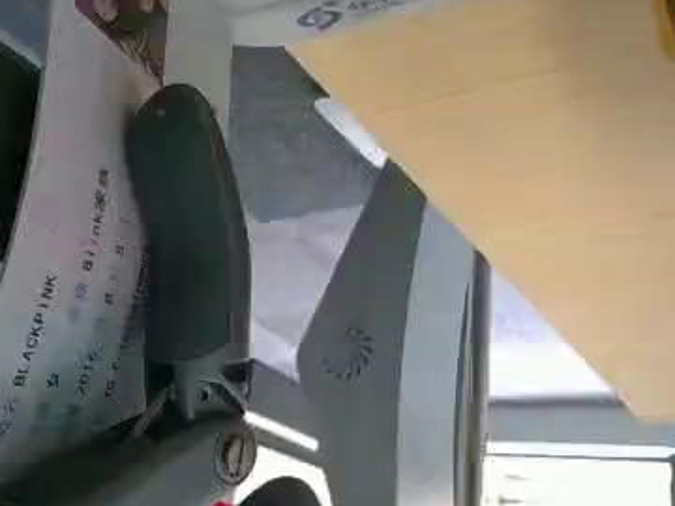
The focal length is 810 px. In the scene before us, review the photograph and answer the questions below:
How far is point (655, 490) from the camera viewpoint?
3.361m

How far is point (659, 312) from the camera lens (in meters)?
0.400

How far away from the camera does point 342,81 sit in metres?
0.247

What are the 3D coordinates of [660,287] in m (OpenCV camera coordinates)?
(0.133, 0.015, 0.373)

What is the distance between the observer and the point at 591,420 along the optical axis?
3.343 metres

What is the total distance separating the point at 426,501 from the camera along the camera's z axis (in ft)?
4.132

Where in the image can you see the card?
(70,192)

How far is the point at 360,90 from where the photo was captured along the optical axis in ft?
0.822

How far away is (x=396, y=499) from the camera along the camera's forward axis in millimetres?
1177

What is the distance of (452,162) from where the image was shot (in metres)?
0.286

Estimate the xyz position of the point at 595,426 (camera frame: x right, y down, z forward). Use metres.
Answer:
(0.963, 0.672, 3.324)
